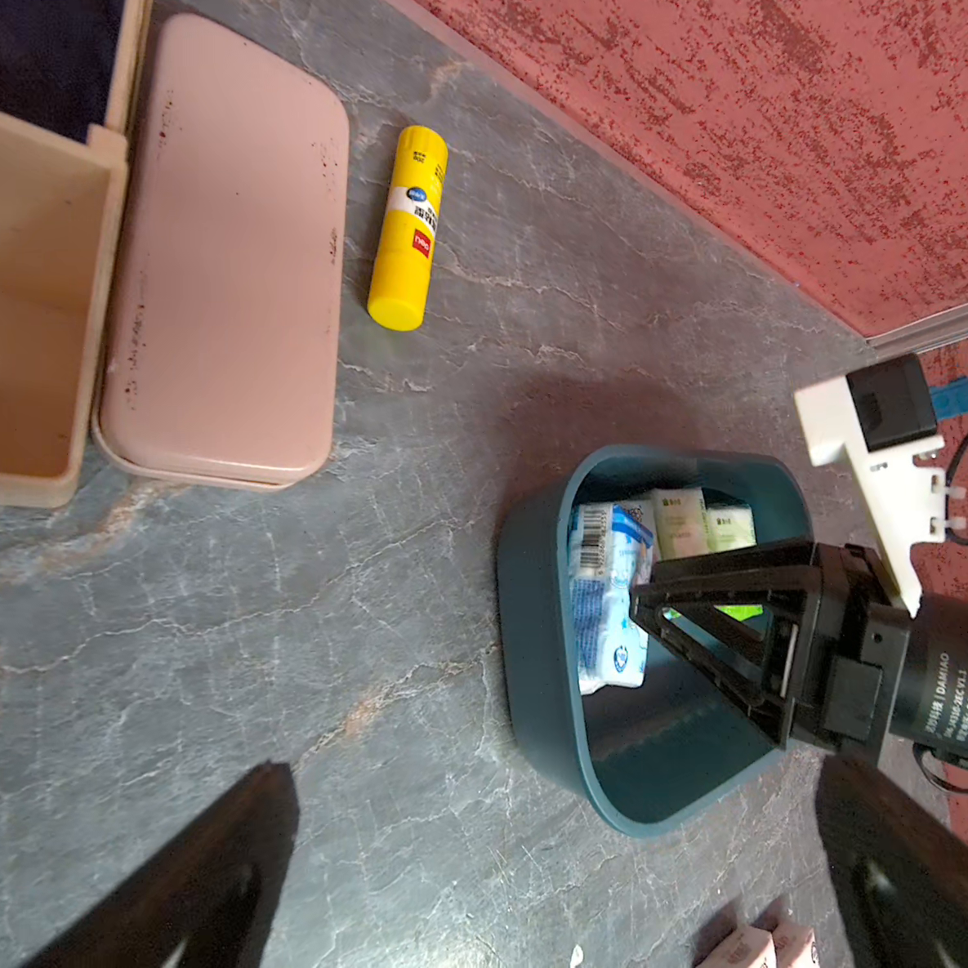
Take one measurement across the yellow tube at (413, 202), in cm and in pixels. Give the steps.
Physical size ≈ 10.0 cm
Edges: (392, 328), (427, 128)
Size in pixels = √((427 − 392)² + (328 − 128)²) = 203 px
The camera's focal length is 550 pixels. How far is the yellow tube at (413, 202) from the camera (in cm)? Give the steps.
Depth = focal length × physical size ÷ size in pixels = 550 × 10.0 ÷ 203 = 27.1 cm
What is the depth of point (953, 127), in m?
0.454
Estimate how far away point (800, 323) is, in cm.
60.5
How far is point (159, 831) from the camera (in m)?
0.181
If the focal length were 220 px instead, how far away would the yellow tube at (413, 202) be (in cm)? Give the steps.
Depth = focal length × physical size ÷ size in pixels = 220 × 10.0 ÷ 203 = 10.8 cm
